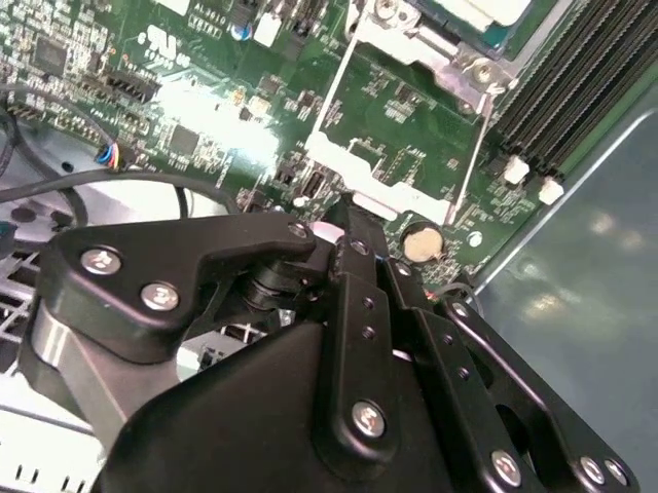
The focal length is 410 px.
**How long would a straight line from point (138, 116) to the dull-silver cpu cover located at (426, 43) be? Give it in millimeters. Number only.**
123

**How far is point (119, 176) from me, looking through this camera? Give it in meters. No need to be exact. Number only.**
0.18

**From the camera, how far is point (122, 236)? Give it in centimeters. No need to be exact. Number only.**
8

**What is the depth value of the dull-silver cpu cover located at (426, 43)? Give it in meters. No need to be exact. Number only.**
0.16

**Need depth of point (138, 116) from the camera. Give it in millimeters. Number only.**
174

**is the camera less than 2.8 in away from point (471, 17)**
No.

